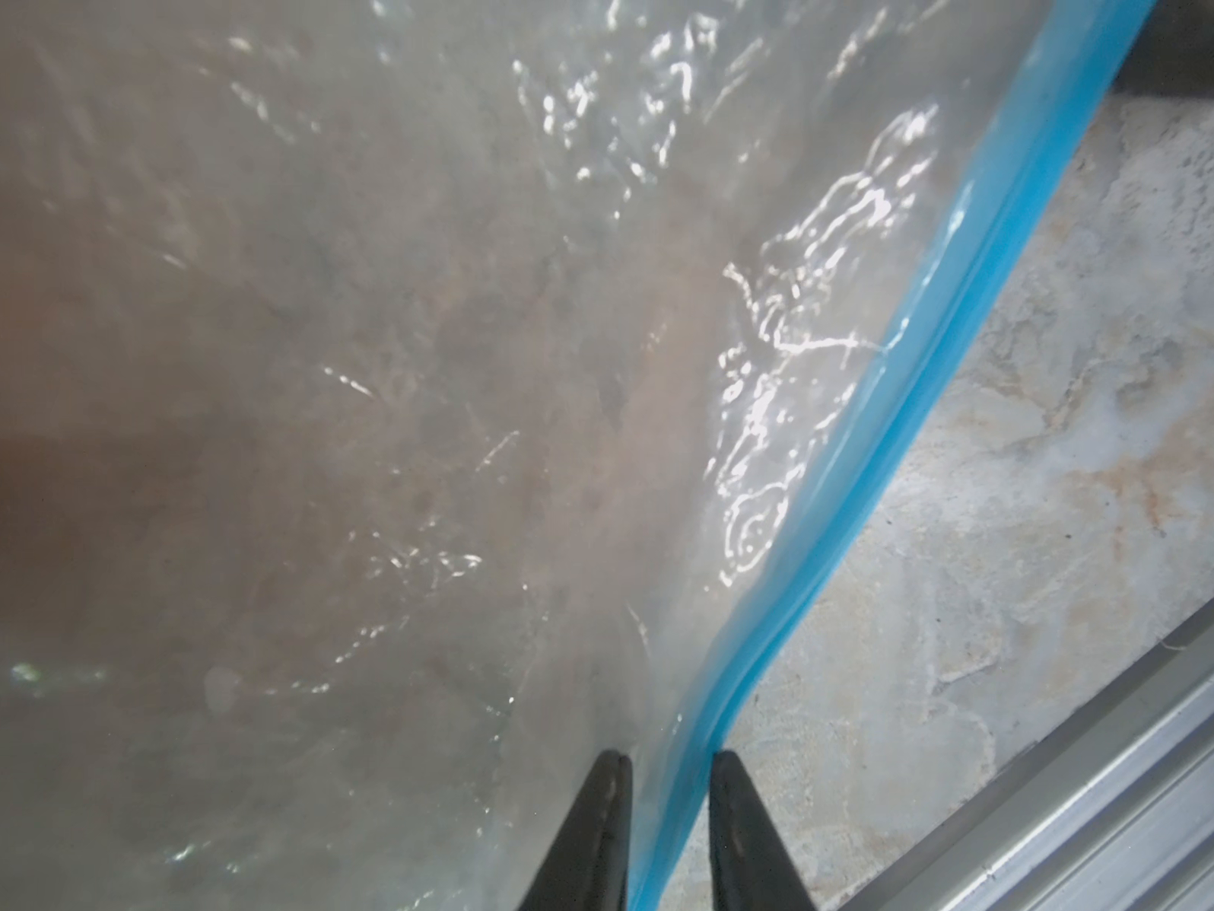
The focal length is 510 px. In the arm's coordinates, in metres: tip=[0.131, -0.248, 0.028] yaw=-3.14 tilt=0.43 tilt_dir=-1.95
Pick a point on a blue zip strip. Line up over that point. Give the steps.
Blue zip strip: pixel (1110, 27)
Going straight down, the gripper lands at: (663, 701)
Offset right in the image ≈ 0.102 m
Offset up in the image ≈ 0.142 m
Image right, in the arm's axes = (cos(yaw), sin(yaw)) = (cos(-3.14), sin(-3.14)) = (-1.000, -0.002)
Image up, in the arm's axes = (-sin(yaw), cos(yaw)) = (0.002, -1.000)
Move = offset right × image right + offset up × image up = 0.102 × (-1.000, -0.002) + 0.142 × (0.002, -1.000) = (-0.102, -0.142) m
Target = tip + move = (0.131, -0.248) + (-0.102, -0.142) = (0.029, -0.390) m
Length of the move = √((-0.102)² + (-0.142)²) = 0.175 m
Lined up before moving (within 0.02 m)? 0.175 ≥ 0.02, so no
